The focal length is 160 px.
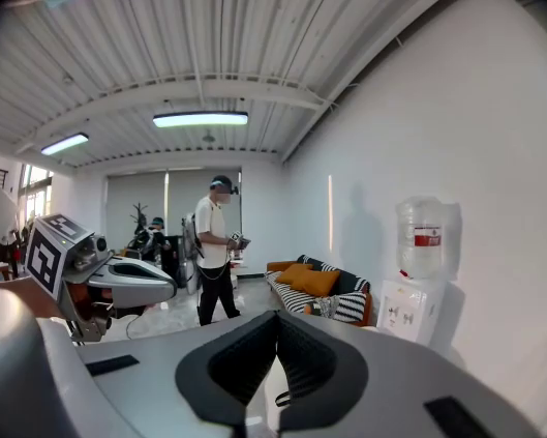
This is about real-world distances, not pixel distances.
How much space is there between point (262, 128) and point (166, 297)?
9.431 feet

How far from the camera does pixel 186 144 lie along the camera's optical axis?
272.6cm

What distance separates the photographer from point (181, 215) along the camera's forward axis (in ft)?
9.984

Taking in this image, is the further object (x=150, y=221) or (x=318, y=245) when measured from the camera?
(x=150, y=221)

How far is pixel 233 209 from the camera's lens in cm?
329.8

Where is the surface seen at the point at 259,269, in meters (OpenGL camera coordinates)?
(-0.308, -1.066, -3.170)

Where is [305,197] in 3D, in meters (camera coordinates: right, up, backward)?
(0.531, 0.365, -2.562)

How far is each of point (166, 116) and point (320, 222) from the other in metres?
2.335

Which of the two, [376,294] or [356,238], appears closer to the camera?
[376,294]

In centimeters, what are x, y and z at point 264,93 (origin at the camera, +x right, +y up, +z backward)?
(-11.0, 142.4, -153.8)

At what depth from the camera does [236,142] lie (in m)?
2.915

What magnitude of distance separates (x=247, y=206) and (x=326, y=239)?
1.849 meters

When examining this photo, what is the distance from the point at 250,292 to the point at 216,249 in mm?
1544

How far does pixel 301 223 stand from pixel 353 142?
1.561 meters

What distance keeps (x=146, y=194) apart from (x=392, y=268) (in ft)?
13.918

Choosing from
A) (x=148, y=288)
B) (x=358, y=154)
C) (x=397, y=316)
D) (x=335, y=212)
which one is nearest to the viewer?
(x=148, y=288)

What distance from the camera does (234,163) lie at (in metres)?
3.210

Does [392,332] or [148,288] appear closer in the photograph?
[148,288]

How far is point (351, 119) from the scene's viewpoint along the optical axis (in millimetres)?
1455

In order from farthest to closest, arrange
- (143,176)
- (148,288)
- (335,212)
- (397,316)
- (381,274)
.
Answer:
(143,176)
(335,212)
(381,274)
(397,316)
(148,288)

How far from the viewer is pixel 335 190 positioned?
5.913 ft

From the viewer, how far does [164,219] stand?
294.0 centimetres

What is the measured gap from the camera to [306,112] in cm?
203.8
